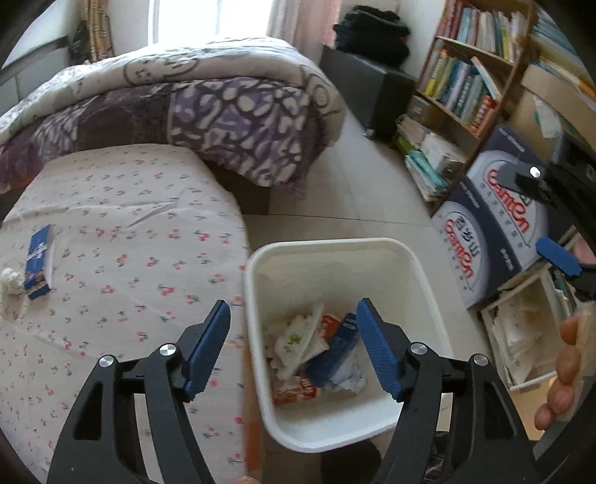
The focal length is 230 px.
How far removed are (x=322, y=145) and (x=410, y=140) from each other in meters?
0.60

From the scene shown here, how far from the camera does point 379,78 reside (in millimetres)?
772

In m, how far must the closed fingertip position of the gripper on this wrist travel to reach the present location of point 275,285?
0.18

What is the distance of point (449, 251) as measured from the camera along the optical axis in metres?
0.64

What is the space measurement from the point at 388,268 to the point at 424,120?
2.712ft

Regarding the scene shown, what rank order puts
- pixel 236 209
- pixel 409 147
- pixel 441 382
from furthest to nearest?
1. pixel 409 147
2. pixel 236 209
3. pixel 441 382

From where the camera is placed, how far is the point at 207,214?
10.50 inches

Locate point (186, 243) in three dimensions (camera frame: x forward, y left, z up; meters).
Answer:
(0.237, 0.119, 0.004)

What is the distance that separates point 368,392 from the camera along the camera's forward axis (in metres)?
0.35

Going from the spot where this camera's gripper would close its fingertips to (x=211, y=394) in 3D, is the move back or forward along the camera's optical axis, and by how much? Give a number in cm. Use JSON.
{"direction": "forward", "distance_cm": 2.6}

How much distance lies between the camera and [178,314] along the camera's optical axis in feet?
0.63

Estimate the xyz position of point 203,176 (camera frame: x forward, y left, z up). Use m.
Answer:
(0.327, 0.140, 0.110)

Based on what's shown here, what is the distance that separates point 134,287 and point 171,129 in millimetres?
318

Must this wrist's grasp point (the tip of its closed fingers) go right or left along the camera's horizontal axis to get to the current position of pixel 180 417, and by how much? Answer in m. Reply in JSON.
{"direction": "left", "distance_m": 0.030}

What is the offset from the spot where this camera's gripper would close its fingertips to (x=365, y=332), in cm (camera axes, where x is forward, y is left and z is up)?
(-3.2, -3.4, -0.5)

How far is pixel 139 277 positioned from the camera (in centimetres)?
20.5

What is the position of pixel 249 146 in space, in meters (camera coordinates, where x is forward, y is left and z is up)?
(0.378, 0.079, 0.180)

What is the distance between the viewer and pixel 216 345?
0.09 m

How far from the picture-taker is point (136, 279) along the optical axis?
203mm

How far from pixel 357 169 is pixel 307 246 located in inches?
27.28

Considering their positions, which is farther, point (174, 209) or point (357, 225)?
point (357, 225)

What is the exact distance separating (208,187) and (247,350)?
9.19 inches

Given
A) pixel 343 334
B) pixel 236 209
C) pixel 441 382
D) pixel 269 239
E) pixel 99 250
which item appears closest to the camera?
pixel 441 382

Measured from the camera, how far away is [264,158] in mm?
383

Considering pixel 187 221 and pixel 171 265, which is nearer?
pixel 171 265

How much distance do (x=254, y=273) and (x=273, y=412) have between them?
0.14 m

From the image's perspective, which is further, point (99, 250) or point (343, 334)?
point (343, 334)
